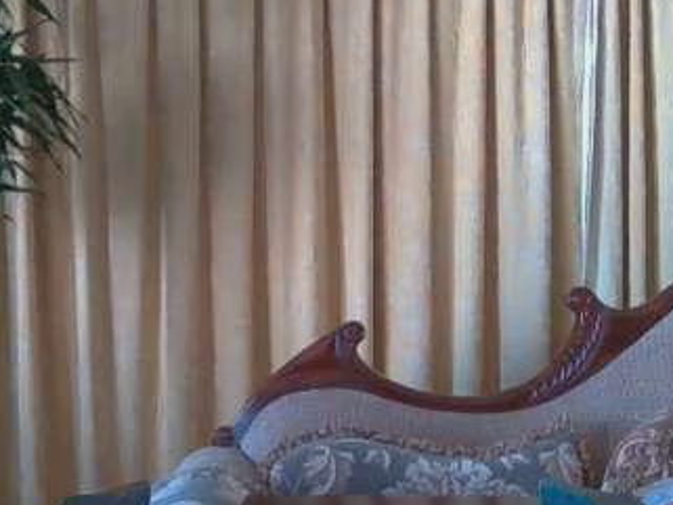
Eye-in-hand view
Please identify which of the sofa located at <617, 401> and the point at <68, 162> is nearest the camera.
The sofa located at <617, 401>
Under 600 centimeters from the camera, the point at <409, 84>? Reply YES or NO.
YES
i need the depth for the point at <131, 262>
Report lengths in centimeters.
258 centimeters
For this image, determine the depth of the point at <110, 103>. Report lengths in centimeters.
258 centimeters
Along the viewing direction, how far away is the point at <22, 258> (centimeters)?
257 centimeters
